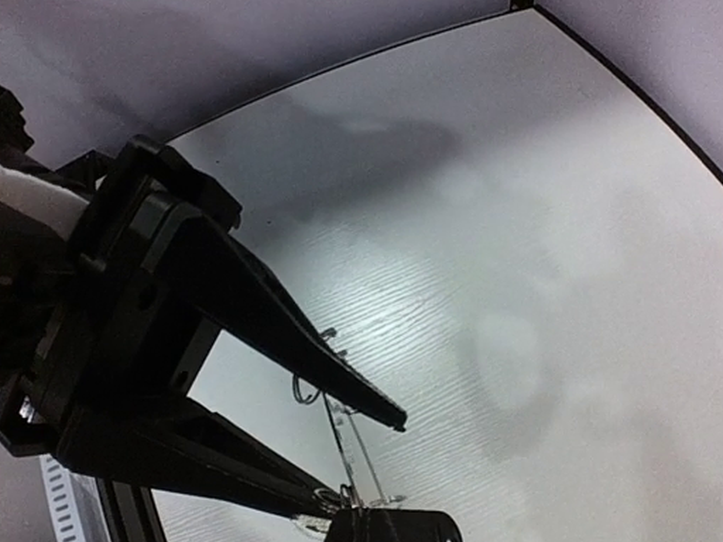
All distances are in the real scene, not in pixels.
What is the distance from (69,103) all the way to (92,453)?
0.61 m

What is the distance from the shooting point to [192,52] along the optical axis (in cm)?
58.1

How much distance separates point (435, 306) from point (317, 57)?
441 millimetres

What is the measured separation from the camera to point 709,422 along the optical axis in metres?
0.34

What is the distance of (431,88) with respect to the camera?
0.58 metres

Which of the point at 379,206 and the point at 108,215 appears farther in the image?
the point at 379,206

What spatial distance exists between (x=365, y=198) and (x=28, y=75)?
0.47 meters

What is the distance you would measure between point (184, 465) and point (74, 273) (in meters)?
0.06

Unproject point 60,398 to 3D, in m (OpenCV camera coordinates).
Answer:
(-0.078, 0.033, 0.106)

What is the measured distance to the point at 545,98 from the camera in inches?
21.70

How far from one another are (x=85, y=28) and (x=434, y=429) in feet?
1.96

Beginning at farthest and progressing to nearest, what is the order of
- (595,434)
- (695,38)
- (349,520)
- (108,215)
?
1. (695,38)
2. (595,434)
3. (108,215)
4. (349,520)

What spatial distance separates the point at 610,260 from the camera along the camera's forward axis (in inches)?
17.14

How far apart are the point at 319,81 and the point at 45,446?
0.59 m

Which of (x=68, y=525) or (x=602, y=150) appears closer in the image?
(x=68, y=525)

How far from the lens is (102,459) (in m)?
0.11

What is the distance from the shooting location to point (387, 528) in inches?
3.18

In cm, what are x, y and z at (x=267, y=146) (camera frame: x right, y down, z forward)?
(-11.4, -15.2, 56.9)

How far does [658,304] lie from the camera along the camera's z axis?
0.41 meters

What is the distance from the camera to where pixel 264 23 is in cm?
59.0

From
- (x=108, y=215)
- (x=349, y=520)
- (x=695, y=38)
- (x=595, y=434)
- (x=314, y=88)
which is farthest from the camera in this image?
(x=314, y=88)

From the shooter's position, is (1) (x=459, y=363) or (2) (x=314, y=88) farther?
(2) (x=314, y=88)

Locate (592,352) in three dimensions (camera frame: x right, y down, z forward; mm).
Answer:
(206, 72, 395)
